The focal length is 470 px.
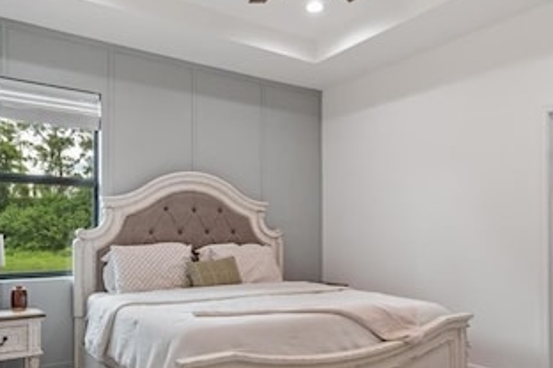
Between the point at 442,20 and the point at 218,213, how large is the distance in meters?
2.45

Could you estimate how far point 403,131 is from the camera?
4570mm

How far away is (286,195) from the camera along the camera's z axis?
5.16m

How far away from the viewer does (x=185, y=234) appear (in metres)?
4.26

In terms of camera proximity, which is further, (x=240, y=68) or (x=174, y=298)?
(x=240, y=68)

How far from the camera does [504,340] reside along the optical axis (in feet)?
11.6

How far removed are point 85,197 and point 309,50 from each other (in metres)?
2.47

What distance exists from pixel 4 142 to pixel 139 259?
1352 mm

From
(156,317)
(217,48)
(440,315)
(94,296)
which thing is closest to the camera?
(156,317)

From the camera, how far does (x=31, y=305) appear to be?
11.5ft

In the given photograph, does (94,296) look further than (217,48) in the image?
No

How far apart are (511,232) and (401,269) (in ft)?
3.59

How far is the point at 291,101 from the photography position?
17.5 feet

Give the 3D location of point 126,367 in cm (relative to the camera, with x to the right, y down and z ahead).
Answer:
(-83, 102, 248)

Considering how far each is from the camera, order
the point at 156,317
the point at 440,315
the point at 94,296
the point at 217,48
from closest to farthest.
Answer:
the point at 156,317 < the point at 440,315 < the point at 94,296 < the point at 217,48

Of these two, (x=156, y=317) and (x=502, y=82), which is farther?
(x=502, y=82)

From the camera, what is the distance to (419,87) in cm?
447

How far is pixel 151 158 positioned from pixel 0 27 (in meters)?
1.43

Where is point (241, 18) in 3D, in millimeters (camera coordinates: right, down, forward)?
(-299, -1368, 4294)

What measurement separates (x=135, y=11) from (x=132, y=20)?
0.34 feet

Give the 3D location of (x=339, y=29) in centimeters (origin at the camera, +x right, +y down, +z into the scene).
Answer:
(56, -135, 452)

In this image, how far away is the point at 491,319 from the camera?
3.64 meters

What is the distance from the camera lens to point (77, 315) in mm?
3596
